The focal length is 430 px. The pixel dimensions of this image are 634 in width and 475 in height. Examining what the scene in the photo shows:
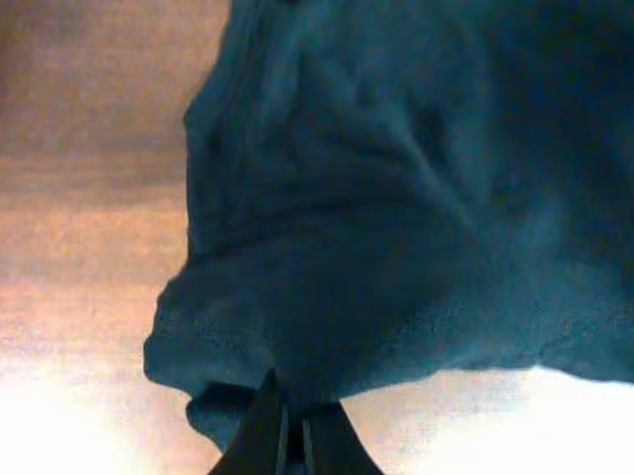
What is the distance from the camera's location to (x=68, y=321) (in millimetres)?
252

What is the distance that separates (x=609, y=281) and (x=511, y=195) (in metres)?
0.07

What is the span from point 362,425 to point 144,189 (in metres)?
0.20

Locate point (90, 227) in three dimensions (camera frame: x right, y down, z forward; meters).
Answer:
(-0.138, -0.006, 0.256)

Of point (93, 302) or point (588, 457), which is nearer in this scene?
point (93, 302)

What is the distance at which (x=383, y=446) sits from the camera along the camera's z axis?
264 mm

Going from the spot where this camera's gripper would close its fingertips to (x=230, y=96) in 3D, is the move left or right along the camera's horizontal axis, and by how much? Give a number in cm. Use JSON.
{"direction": "left", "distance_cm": 4.8}

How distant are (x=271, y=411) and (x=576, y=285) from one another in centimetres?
21.6

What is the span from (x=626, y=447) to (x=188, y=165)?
0.33m

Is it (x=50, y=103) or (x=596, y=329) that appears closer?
(x=596, y=329)

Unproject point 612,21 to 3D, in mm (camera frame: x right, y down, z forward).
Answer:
(175, -128, 259)

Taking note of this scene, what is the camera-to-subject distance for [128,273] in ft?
0.84

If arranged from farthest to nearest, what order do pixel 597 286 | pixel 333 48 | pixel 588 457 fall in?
pixel 588 457 > pixel 333 48 > pixel 597 286

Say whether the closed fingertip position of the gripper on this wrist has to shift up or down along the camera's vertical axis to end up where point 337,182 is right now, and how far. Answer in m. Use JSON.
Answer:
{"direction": "up", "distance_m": 0.064}

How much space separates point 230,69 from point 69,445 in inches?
9.74

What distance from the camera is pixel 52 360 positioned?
25.0 centimetres

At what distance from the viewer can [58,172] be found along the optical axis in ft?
0.84

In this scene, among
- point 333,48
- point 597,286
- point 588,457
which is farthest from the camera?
point 588,457

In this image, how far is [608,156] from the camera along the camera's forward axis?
24.6 centimetres

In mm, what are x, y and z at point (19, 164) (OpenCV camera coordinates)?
(-182, -45, 254)

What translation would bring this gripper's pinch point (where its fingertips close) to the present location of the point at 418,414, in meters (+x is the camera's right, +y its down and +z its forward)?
(0.067, 0.076, 0.172)

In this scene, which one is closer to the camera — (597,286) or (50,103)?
(597,286)

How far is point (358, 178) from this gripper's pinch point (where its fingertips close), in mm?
162

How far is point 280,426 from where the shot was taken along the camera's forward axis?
6.8cm

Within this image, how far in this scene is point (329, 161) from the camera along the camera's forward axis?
24.1 cm

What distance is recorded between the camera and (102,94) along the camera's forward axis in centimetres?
26.0

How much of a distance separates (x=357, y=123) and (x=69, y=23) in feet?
0.63
